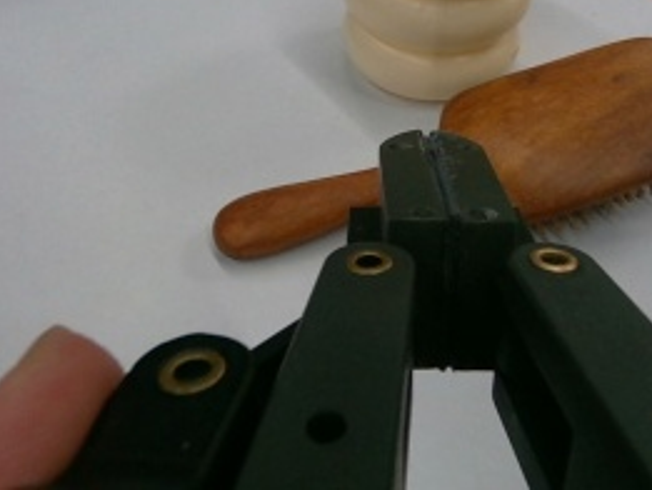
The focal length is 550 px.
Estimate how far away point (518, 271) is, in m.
0.073
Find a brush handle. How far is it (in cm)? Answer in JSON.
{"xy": [288, 213], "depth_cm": 23.2}
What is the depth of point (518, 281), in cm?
7.2
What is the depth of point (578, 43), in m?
0.354
